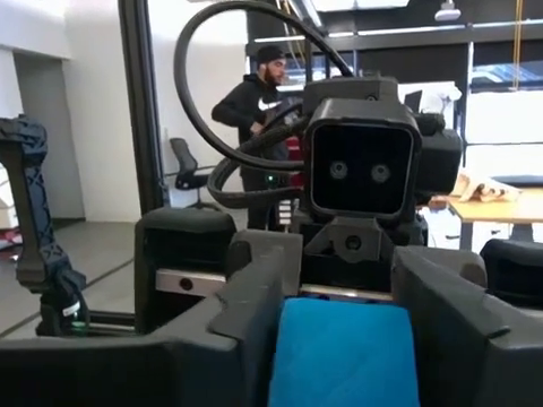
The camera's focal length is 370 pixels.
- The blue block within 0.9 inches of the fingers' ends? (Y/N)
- N
